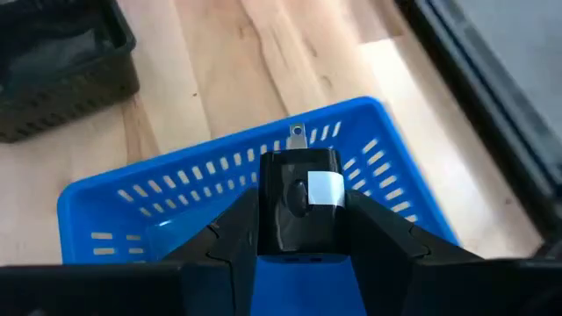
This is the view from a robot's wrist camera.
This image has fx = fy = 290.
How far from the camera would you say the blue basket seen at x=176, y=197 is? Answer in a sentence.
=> I'd estimate 6.1 inches.
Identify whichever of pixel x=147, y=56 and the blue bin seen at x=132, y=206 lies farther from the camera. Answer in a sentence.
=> I think pixel x=147, y=56.
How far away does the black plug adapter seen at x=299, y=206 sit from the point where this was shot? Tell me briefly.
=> 3.7 inches from the camera.
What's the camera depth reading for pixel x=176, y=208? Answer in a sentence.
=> It's roughly 6.5 inches from the lens.
